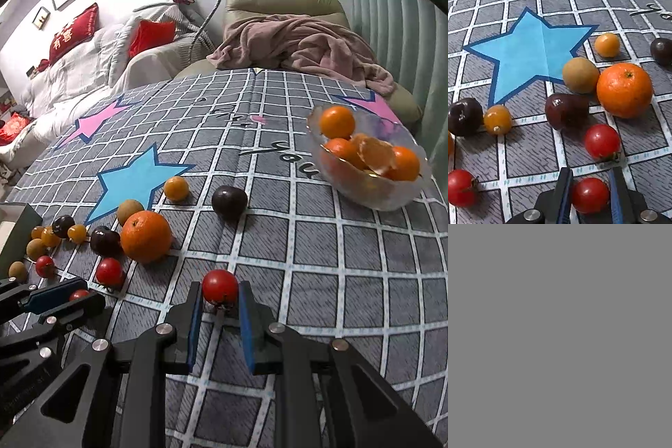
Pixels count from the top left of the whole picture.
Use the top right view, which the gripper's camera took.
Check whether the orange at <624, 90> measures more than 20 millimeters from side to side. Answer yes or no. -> Yes
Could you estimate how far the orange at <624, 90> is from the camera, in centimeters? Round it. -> 14
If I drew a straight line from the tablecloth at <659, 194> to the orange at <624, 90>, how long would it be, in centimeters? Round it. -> 7
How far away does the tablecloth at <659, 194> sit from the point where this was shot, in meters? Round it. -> 0.13
